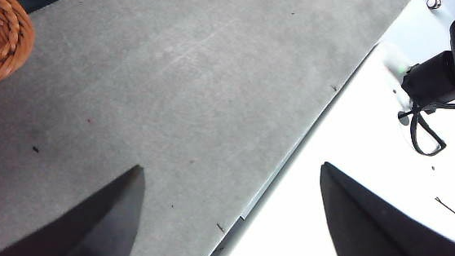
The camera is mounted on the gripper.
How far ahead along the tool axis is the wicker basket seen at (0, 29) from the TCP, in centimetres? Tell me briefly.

13.7 cm from the fingertips.

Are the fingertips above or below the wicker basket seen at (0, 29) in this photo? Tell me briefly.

In the photo, the fingertips are below the wicker basket seen at (0, 29).

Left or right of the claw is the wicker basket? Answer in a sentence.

Pretty sure it's left.

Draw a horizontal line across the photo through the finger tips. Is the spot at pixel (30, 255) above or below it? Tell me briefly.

The spot at pixel (30, 255) appears below the finger tips in the photo.

